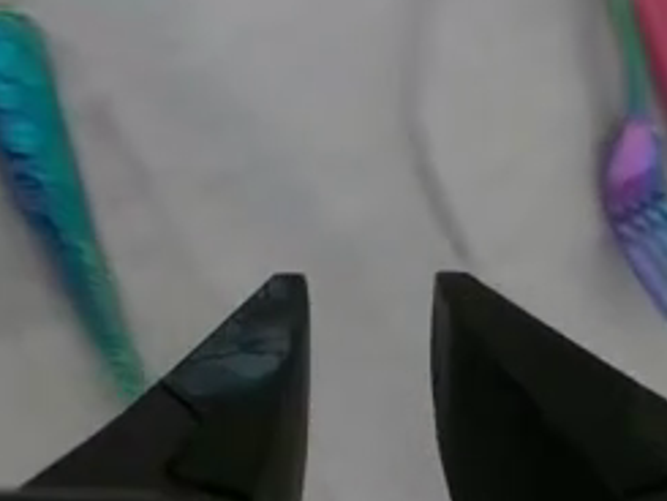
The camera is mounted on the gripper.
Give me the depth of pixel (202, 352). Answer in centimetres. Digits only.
8.4
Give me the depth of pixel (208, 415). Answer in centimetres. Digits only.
7.1
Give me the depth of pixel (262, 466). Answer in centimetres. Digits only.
6.5
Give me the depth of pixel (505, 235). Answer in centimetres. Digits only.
23.5
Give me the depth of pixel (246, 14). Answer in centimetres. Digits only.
18.9
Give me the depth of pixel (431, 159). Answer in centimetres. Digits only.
22.0
